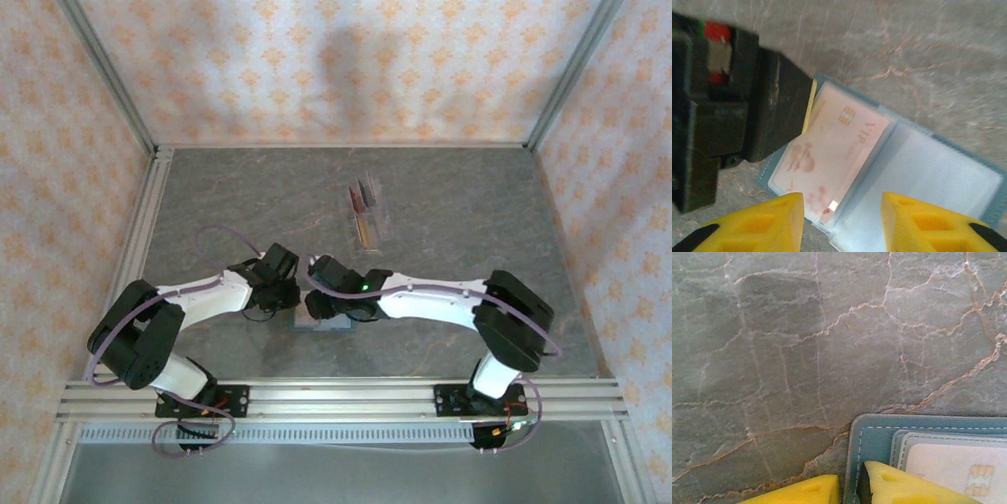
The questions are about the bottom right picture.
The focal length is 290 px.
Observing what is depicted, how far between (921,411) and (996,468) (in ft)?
0.103

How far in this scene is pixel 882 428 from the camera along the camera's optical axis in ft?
0.301

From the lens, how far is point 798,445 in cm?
8.9

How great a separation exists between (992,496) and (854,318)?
7.7 centimetres

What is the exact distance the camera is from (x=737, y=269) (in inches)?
2.96

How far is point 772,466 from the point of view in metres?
0.088

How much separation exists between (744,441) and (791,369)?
0.026 m

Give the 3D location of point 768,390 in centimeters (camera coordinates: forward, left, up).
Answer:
(8.3, 2.1, -0.4)

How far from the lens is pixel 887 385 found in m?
0.092

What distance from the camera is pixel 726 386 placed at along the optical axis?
3.17 inches

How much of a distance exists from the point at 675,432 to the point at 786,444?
31 mm

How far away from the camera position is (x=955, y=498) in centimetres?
6.8

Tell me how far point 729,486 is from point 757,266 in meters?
0.064

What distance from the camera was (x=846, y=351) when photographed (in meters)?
0.086

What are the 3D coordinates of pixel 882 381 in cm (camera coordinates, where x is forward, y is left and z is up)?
(9.1, -1.4, -0.1)

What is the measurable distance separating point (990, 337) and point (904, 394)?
37 millimetres

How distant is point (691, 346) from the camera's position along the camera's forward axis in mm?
76

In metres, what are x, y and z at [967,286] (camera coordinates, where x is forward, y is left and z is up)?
(0.092, -0.042, 0.030)
